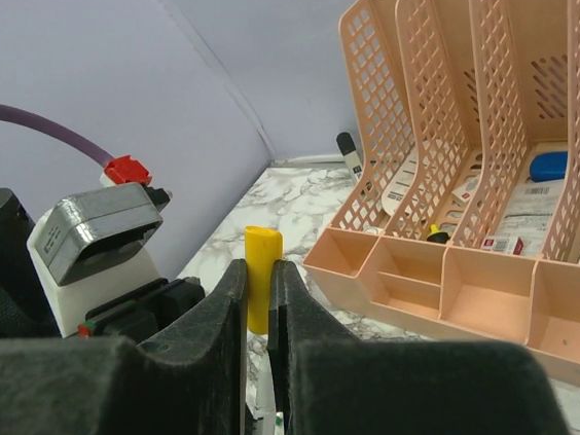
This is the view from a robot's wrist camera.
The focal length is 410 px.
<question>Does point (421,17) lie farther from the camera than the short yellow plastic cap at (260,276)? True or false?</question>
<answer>True</answer>
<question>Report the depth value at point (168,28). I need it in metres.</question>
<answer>0.756 m</answer>
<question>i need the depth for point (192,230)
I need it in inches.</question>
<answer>32.7 in</answer>
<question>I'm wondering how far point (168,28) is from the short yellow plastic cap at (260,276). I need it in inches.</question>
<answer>29.8 in</answer>
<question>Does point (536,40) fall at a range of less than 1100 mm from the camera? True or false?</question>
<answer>True</answer>
